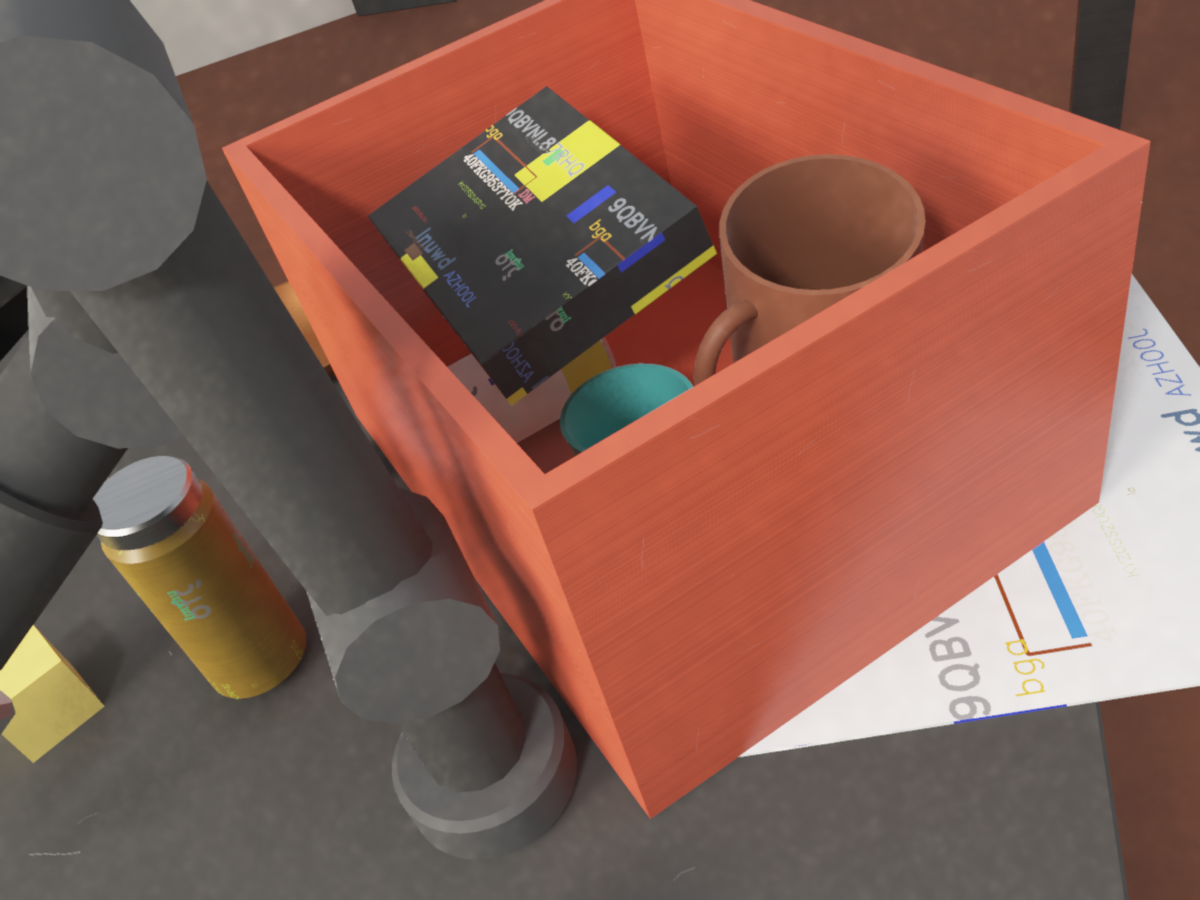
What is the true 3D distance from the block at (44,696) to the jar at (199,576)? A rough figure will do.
Around 147 mm.
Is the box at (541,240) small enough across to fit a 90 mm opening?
Nope.
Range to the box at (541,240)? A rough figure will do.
Around 586 mm.
